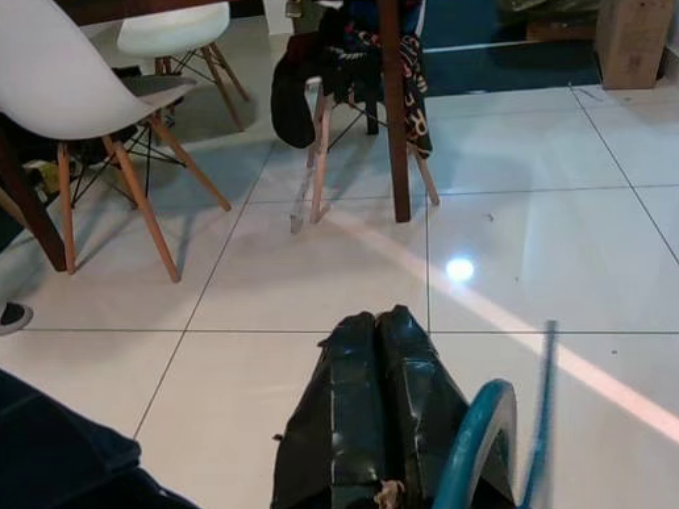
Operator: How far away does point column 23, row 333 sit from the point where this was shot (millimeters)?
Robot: ~1256 millimeters.
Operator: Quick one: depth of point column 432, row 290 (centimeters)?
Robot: ~118.8 centimeters.
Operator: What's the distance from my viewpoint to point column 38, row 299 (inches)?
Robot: ~53.0 inches.
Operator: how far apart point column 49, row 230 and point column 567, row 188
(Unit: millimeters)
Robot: ~1357 millimeters.
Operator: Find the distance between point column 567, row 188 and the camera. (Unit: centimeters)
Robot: ~142.3 centimeters.
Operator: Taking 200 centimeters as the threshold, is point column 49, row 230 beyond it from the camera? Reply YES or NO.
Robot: NO.
